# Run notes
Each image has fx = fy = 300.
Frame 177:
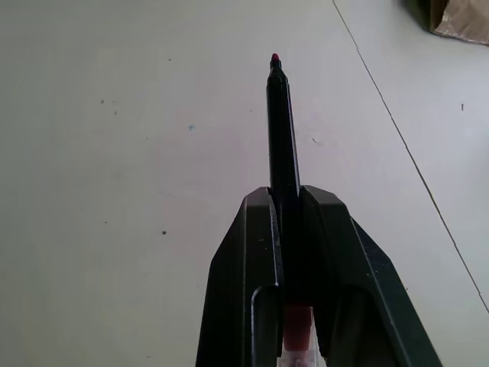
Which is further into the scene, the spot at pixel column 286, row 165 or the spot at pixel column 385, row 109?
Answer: the spot at pixel column 385, row 109
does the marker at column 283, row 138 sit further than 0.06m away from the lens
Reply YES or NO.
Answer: YES
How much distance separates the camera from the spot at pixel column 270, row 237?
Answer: 0.066m
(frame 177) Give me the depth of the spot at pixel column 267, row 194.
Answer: 0.089m
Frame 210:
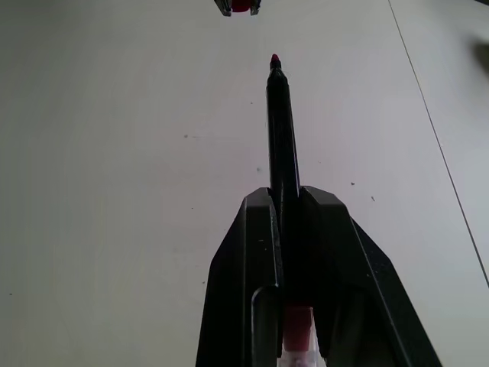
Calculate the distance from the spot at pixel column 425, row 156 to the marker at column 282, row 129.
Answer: 0.237m
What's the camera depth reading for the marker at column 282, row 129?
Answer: 0.098m
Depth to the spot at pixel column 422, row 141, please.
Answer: 0.282m
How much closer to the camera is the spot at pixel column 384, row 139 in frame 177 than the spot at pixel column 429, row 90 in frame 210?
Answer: 0.052m
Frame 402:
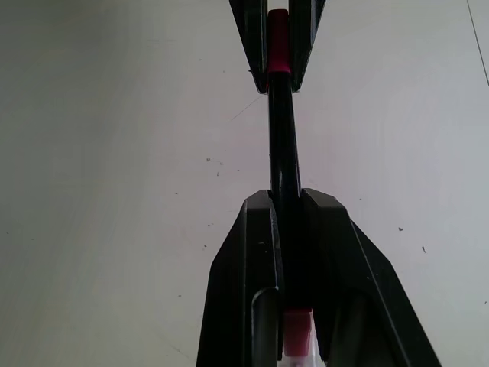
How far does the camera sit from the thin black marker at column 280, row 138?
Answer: 0.098m
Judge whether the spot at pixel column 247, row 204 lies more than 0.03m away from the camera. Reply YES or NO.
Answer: YES
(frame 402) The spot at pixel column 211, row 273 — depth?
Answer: 0.064m
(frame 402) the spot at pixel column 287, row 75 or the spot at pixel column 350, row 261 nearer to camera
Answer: the spot at pixel column 350, row 261
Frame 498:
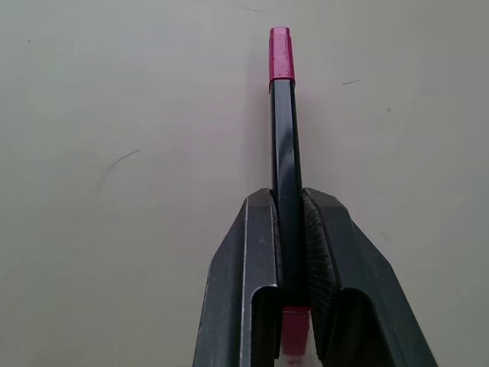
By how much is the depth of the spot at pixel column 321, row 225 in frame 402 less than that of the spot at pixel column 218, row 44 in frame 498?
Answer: 0.076m
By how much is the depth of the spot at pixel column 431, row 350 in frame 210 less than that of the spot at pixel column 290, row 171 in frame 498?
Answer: 0.043m
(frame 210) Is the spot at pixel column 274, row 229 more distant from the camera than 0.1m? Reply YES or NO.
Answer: NO
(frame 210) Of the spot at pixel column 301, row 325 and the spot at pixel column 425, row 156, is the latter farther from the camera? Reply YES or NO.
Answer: YES
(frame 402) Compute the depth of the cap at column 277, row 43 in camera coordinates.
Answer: 0.109m
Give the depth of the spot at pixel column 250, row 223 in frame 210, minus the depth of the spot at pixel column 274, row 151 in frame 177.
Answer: -0.025m
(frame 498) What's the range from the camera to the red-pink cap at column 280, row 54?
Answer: 0.113m
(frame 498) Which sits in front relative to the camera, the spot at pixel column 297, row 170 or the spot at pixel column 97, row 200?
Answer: the spot at pixel column 297, row 170
